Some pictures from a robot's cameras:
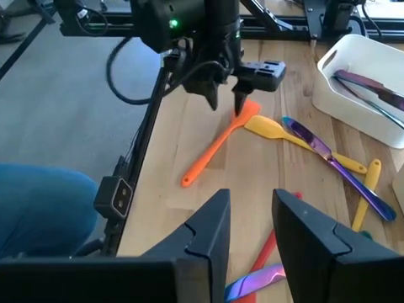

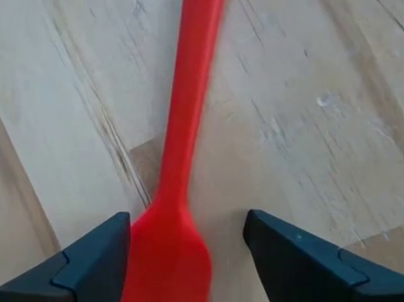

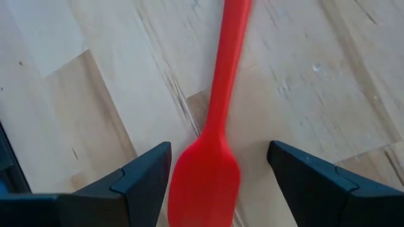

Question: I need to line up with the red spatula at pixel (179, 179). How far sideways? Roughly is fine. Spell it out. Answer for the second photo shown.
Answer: seven millimetres to the left

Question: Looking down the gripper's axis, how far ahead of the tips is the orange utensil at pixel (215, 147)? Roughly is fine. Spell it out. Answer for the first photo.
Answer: three hundred thirty millimetres

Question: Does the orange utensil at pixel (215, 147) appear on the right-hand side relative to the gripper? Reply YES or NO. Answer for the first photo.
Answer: NO

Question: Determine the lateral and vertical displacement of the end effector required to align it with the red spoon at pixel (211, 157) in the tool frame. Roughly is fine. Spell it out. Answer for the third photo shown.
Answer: eight millimetres to the left, three millimetres down

